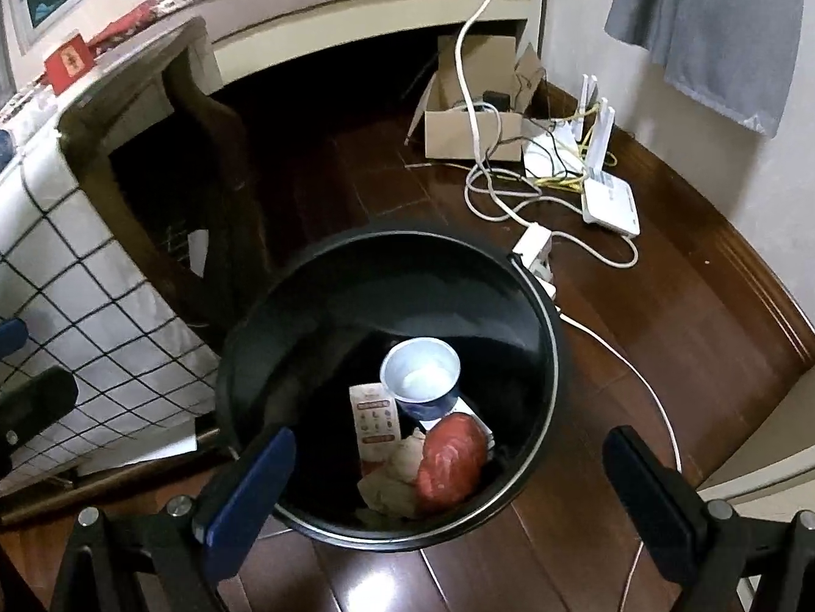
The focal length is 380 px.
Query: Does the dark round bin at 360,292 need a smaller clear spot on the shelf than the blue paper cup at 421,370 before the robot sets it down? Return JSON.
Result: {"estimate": "no"}
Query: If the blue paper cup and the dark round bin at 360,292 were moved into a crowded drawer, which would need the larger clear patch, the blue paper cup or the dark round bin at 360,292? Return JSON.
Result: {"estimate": "the dark round bin"}
